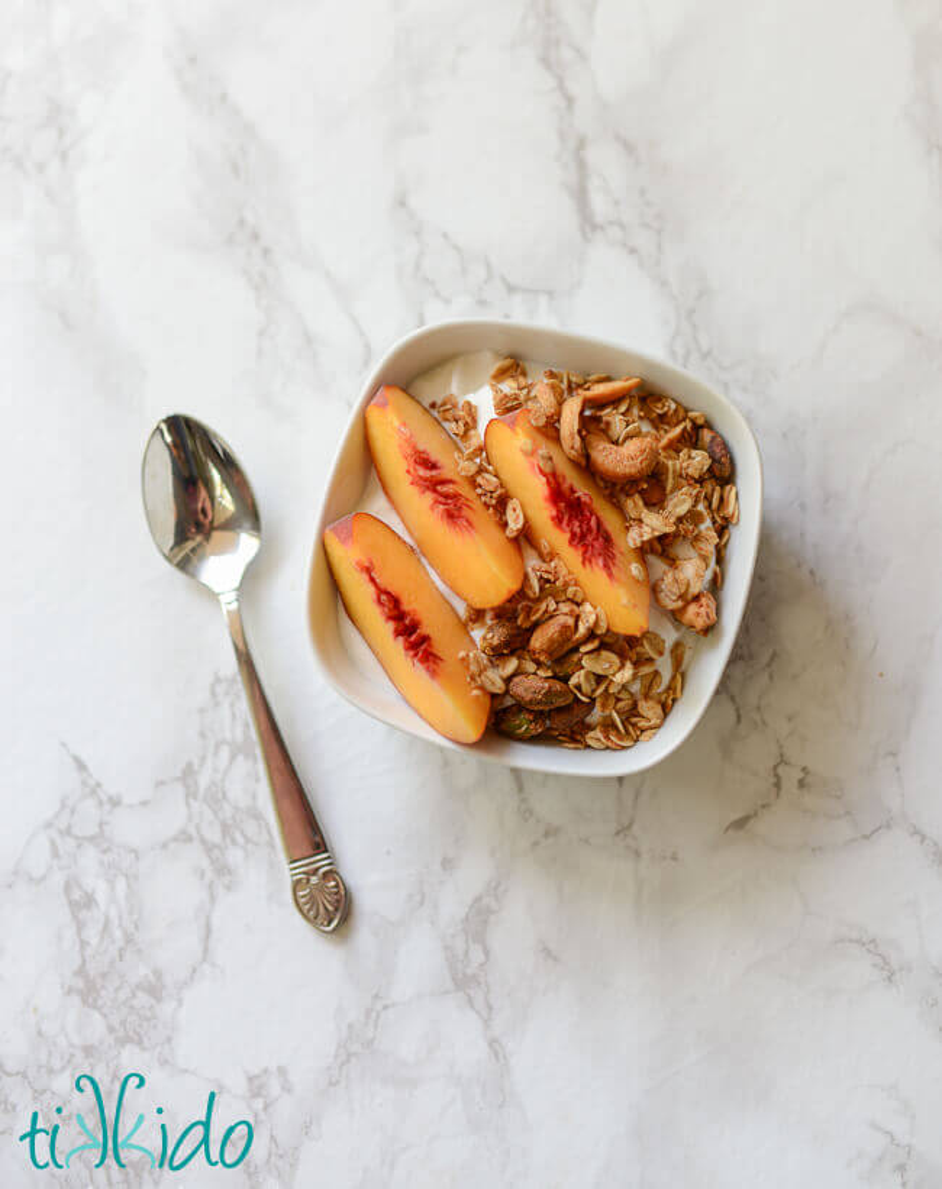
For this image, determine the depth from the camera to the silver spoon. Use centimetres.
45.6 centimetres
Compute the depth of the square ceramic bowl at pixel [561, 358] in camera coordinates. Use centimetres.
42.3 centimetres
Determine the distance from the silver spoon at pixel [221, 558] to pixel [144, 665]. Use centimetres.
4.2 centimetres
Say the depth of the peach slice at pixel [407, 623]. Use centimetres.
41.3 centimetres
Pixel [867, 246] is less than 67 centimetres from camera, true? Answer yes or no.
yes
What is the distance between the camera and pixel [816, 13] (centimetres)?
44.9 centimetres
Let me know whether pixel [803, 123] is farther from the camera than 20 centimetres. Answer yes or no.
yes
